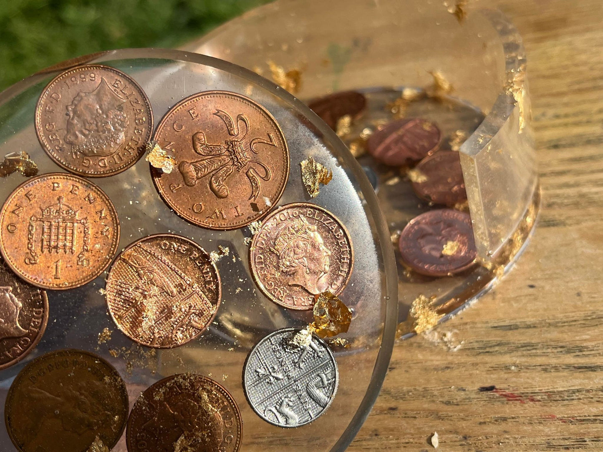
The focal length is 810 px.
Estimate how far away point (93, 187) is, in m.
0.17
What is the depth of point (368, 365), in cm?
17.1
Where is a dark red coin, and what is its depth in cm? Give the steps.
Position in the image: (438, 243)
Edges: (399, 249), (473, 237)
Size in the image = √((473 - 399)² + (249 - 237)²) = 75 px
True size ≈ 1.9 cm
Depth = focal length × true size / size in the image = 810 × 1.9 / 75 = 20.5 cm
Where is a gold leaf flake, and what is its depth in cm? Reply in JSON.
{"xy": [314, 176], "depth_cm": 17.4}
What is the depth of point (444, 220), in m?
0.21
